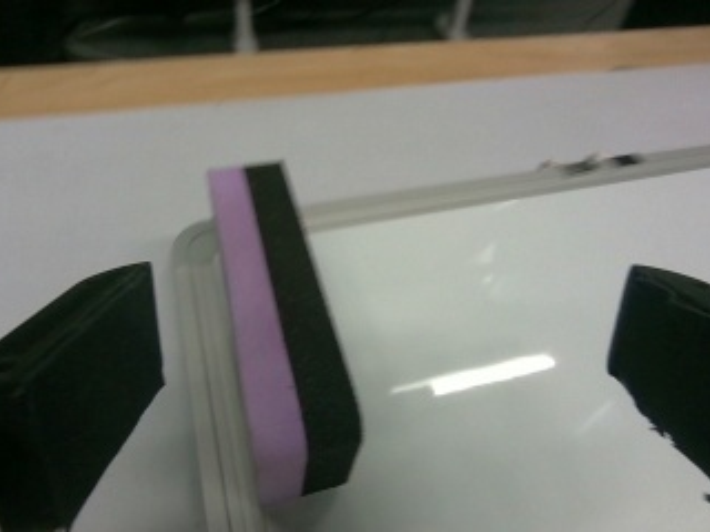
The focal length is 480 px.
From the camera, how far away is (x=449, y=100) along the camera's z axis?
325mm

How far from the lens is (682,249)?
0.242 metres

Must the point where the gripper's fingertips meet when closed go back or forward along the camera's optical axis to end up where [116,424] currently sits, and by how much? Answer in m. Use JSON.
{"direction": "back", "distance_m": 0.038}

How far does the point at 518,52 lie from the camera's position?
0.423 m

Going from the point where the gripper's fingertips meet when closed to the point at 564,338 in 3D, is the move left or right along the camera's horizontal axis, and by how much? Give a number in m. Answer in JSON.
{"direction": "right", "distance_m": 0.080}

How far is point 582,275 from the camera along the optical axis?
0.224 metres

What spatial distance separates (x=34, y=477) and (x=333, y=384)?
0.232 ft

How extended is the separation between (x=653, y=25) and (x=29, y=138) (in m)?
1.389

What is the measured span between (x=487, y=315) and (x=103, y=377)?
0.529 feet

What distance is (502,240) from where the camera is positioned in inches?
9.17

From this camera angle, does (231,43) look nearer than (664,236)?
No

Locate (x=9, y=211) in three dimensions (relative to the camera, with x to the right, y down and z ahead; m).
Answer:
(-0.167, -0.026, 0.226)

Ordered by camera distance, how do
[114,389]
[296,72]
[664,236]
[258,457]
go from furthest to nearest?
[296,72], [664,236], [258,457], [114,389]

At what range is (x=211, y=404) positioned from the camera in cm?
16.5

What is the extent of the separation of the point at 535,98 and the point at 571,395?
230 mm

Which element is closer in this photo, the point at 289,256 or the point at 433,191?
the point at 289,256

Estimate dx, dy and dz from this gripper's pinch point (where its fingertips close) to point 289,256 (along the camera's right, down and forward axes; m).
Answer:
(-0.026, -0.011, 0.034)

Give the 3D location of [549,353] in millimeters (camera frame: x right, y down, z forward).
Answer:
(78, 35, 196)

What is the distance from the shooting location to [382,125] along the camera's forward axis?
0.299 meters

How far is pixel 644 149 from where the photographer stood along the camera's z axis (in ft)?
1.011

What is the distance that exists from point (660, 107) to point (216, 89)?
0.316 meters

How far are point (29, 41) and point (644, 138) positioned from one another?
135.6cm

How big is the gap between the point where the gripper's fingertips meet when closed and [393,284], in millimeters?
96

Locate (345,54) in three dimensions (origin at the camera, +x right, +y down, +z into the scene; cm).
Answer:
(-0.9, -17.3, 39.3)

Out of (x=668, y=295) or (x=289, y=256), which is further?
(x=289, y=256)

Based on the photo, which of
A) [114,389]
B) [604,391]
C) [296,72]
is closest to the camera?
[114,389]

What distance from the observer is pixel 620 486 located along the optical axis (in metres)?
0.165
